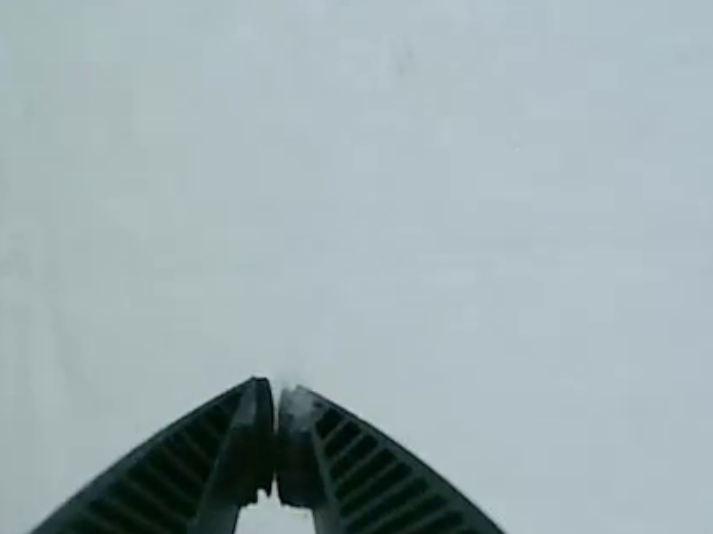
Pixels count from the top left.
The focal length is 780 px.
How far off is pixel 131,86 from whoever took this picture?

24.9 cm

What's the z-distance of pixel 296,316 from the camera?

25.9 cm

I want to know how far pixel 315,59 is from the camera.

27.0 cm

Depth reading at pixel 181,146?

25.3 cm

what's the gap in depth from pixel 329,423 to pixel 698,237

18.7 cm

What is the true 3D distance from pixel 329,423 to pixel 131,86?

16.4 cm

